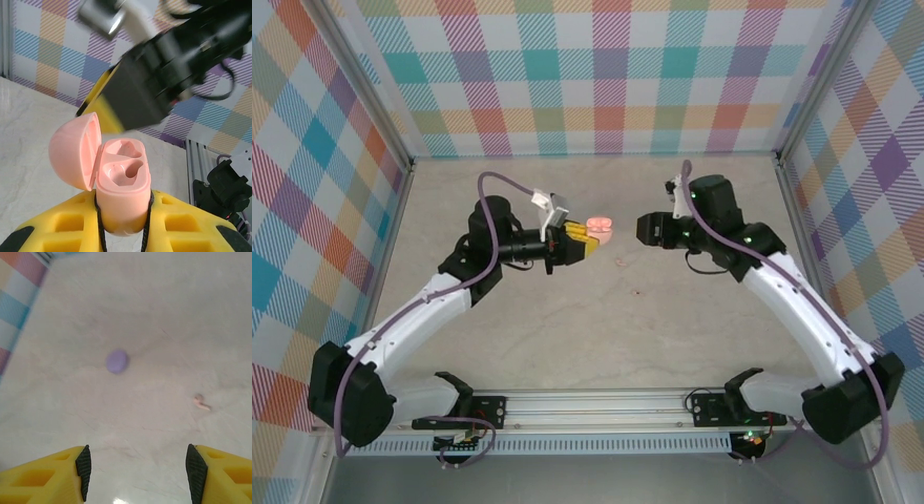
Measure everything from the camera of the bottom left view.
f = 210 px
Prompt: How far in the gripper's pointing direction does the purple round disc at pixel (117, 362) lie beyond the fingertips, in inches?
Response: 13 in

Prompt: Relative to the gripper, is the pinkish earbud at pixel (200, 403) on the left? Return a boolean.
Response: false

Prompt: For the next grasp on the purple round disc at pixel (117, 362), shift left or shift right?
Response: left

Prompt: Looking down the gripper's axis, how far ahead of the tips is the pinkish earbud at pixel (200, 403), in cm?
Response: 22 cm

